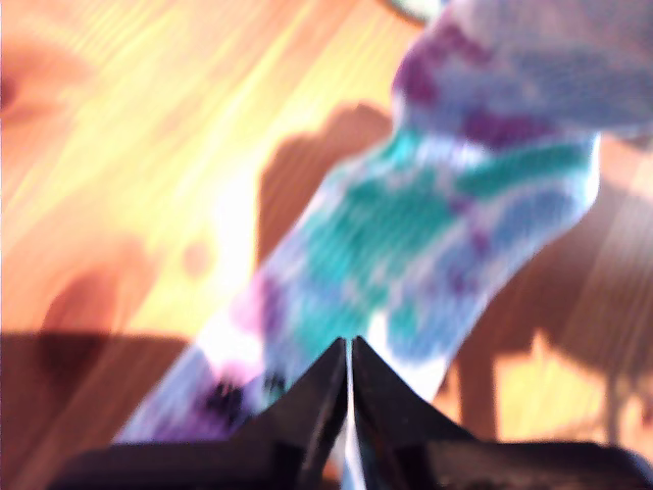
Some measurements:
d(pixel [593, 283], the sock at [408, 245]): 9 centimetres
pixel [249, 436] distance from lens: 8 centimetres
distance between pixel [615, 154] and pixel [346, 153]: 12 centimetres
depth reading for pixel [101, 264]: 15 centimetres
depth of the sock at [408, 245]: 15 centimetres
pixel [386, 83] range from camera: 18 centimetres
